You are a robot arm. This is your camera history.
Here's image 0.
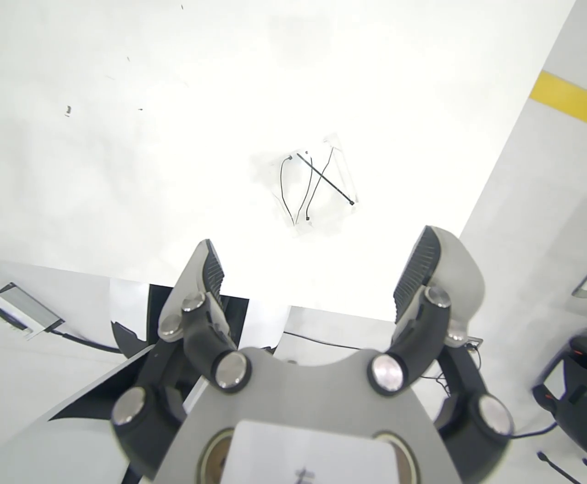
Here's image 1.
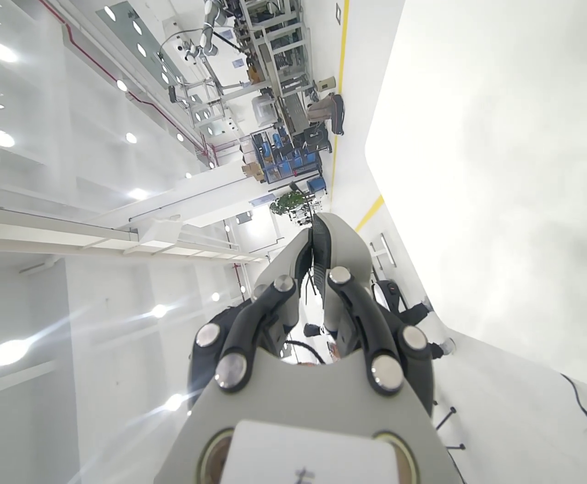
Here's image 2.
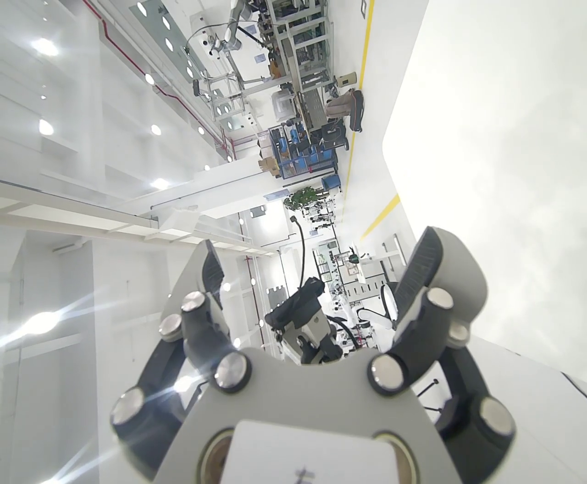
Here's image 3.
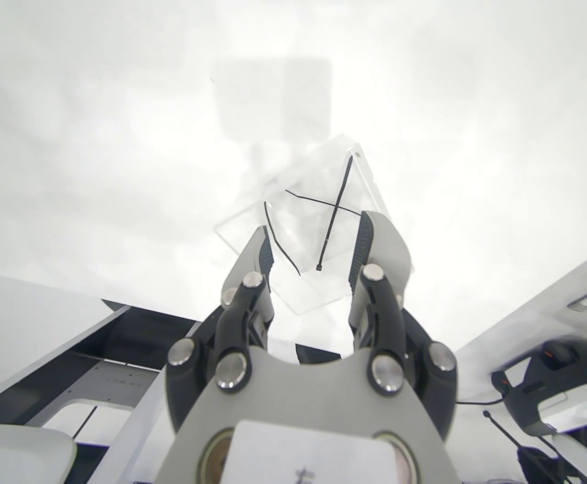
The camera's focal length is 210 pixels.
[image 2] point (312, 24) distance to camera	3007 mm
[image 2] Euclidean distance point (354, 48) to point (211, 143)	5594 mm
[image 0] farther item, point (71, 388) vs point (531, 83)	point (71, 388)
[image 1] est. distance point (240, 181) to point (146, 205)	2193 mm
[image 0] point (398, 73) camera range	237 mm
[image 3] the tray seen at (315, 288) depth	207 mm
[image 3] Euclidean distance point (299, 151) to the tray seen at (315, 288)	134 mm
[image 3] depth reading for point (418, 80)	117 mm
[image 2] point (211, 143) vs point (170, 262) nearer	point (170, 262)
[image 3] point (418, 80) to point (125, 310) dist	794 mm
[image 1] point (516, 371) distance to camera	1338 mm
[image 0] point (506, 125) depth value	265 mm
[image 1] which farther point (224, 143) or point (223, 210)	point (224, 143)
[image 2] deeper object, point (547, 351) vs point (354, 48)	point (354, 48)
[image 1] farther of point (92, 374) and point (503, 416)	point (92, 374)
